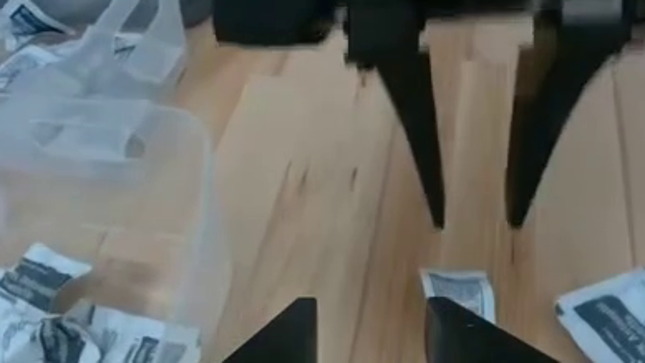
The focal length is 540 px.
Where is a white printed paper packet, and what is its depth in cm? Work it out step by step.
Location: (463, 285)
Opposite edges: (422, 272), (493, 299)
Size in the image = sqrt((493 - 422)^2 + (299 - 272)^2) = 76 px
Actual size: about 3.4 cm
Depth = focal length * actual size / size in the image = 540 * 3.4 / 76 = 24.2 cm
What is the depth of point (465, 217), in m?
0.270
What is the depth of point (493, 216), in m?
0.269
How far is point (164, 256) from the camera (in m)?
0.270
